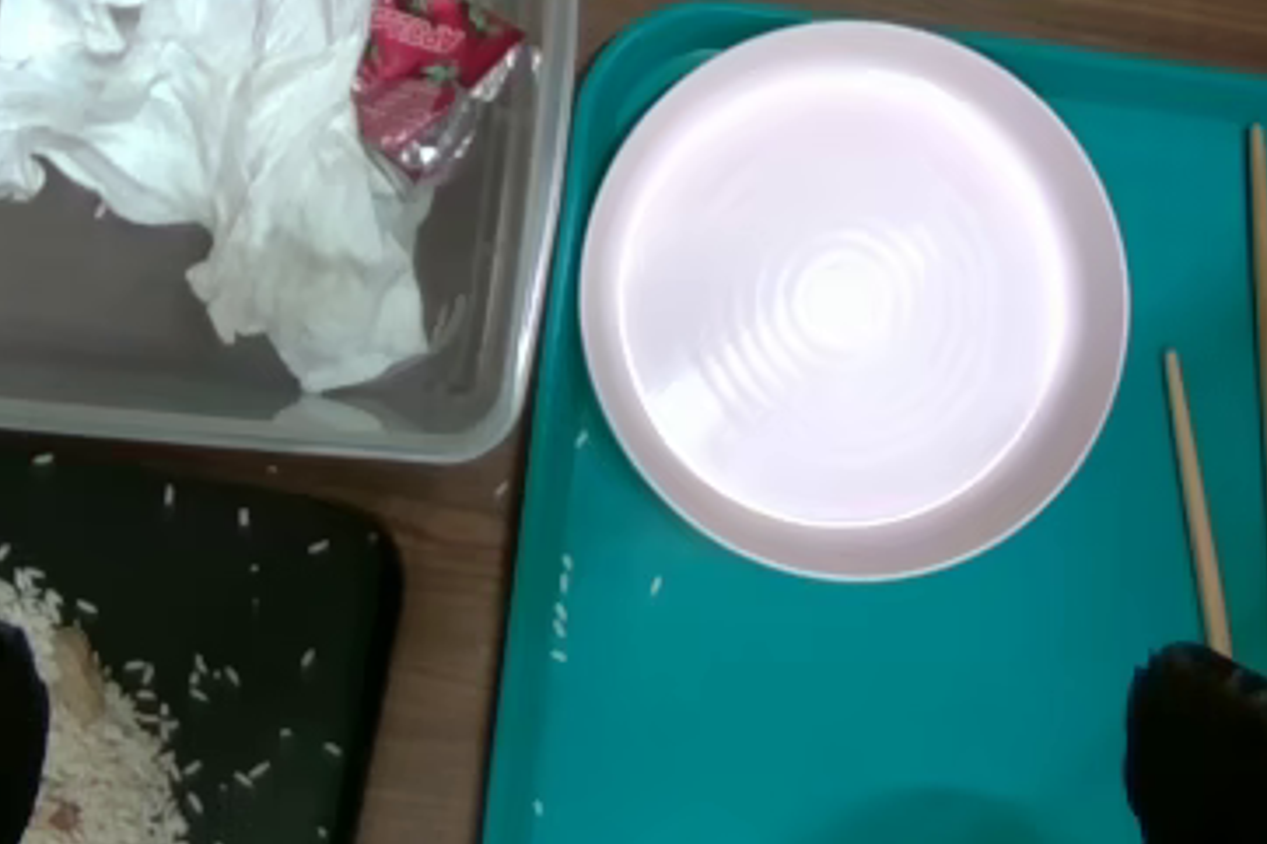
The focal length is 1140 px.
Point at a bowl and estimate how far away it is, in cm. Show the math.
Pixel: (855, 299)
Opposite edges: (855, 22), (855, 579)
Size in pixels = 579 − 22 = 557 px
Real size ≈ 18.8 cm
Distance = focal length × real size ÷ size in pixels = 1140 × 18.8 ÷ 557 = 38.5 cm
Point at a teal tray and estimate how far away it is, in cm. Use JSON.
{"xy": [792, 744], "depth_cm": 38.6}
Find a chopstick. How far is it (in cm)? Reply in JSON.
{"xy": [1174, 383], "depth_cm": 40.4}
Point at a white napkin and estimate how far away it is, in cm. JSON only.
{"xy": [155, 78], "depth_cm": 34.6}
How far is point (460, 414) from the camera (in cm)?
38.2
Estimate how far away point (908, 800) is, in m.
0.388
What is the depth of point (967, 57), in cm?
38.8
